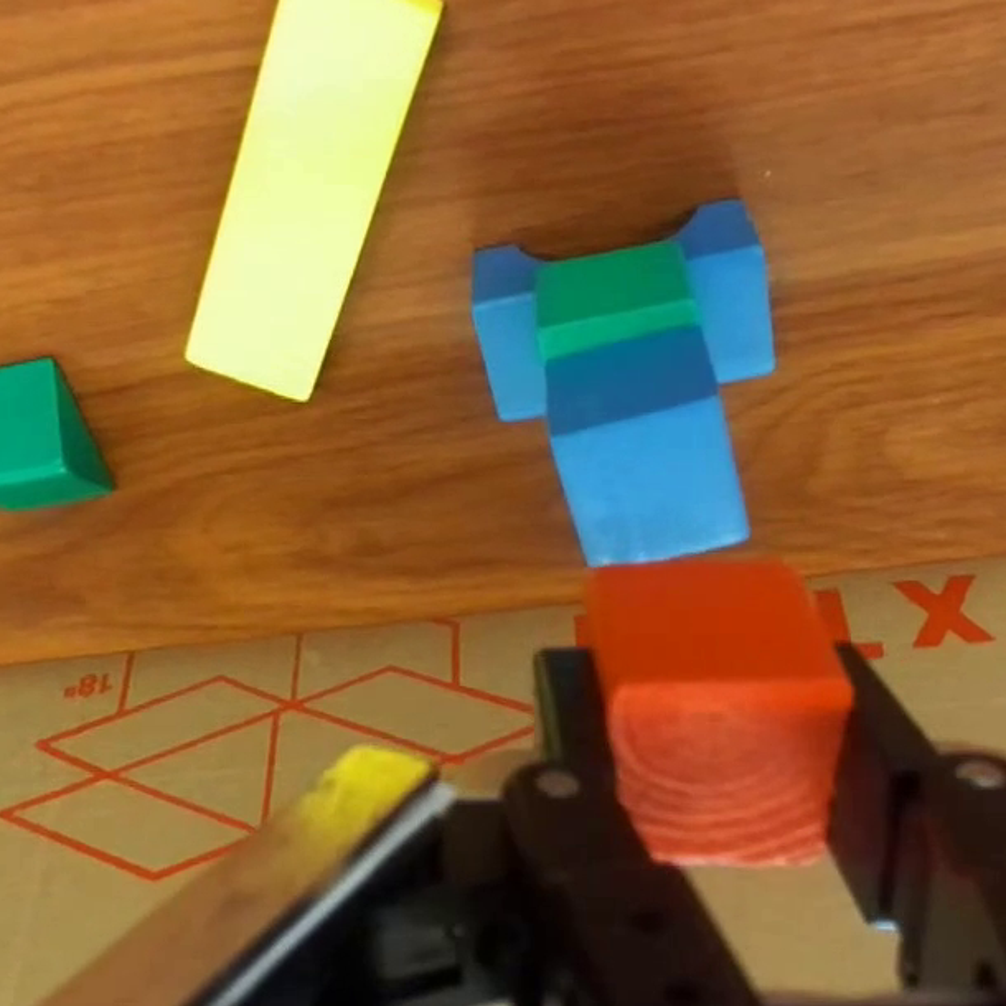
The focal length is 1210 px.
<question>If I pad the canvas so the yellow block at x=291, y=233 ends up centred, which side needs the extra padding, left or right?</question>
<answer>left</answer>
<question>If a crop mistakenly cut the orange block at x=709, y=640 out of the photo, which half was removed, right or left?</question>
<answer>right</answer>
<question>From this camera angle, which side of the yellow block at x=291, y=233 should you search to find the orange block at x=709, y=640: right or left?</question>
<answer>right</answer>
